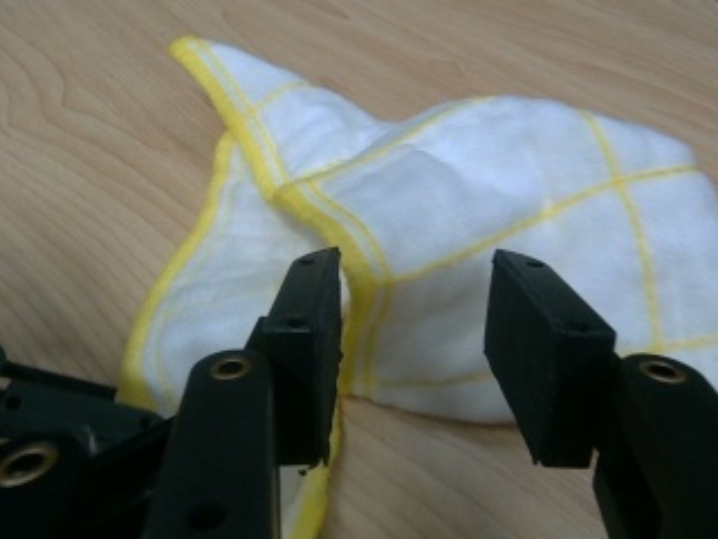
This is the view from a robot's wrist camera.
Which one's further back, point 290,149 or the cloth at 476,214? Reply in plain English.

Looks like point 290,149.

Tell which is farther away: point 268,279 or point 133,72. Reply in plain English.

Point 133,72, by depth.

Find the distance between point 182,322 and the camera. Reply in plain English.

Somewhere near 13.7 centimetres.

